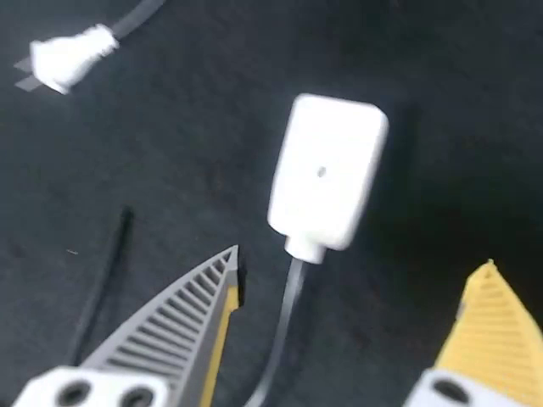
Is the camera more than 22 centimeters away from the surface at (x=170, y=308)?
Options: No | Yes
No
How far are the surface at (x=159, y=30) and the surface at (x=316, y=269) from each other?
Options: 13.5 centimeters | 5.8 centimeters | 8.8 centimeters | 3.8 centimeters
13.5 centimeters
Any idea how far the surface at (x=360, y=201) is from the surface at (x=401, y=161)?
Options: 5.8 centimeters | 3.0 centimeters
3.0 centimeters
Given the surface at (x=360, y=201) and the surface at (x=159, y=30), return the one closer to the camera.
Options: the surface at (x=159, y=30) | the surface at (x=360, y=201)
the surface at (x=360, y=201)
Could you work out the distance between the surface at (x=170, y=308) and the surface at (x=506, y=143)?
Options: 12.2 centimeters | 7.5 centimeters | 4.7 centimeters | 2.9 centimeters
12.2 centimeters
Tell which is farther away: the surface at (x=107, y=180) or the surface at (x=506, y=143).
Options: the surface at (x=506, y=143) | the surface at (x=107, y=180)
the surface at (x=107, y=180)
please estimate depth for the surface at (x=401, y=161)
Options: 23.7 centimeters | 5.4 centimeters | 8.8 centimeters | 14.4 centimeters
14.4 centimeters
